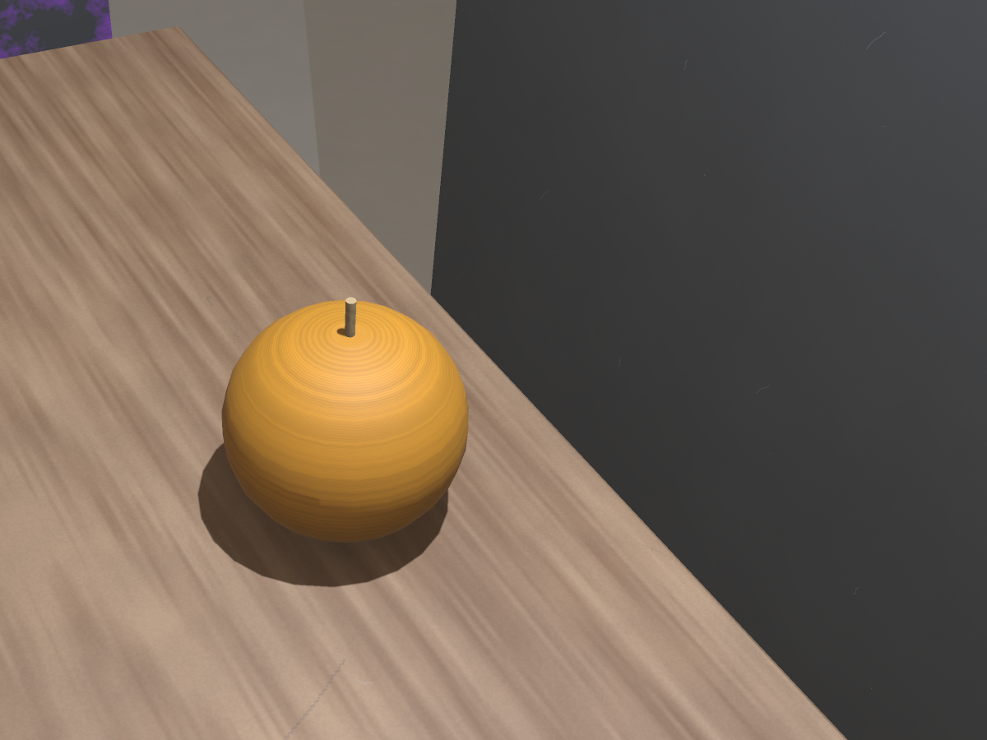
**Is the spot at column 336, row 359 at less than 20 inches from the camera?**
Yes.

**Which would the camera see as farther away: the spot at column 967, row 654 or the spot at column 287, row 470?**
spot at column 967, row 654

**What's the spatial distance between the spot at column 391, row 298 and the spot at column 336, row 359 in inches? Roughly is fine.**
4

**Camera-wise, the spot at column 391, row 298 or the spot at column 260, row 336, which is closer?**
spot at column 260, row 336

